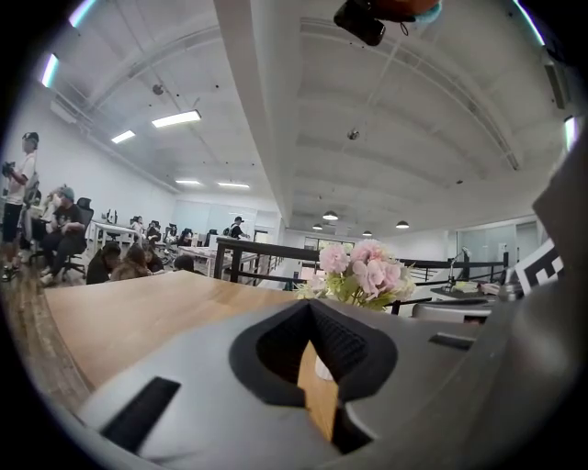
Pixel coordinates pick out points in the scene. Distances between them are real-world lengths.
what is distance between the point at (220, 187) and the point at (241, 163) 1.50 metres.
what is distance between the point at (254, 220) and the point at (321, 108) 4.10 metres.
what is distance between the point at (286, 160) and the point at (336, 155) 1.56 metres.
Compared with the point at (220, 187), is the point at (336, 155) closer to the camera? Yes.
For the point at (254, 220) and the point at (321, 108), how much farther from the camera is the first? 3.00 metres.
Depth estimate for the point at (376, 193), please. 4.82 metres.
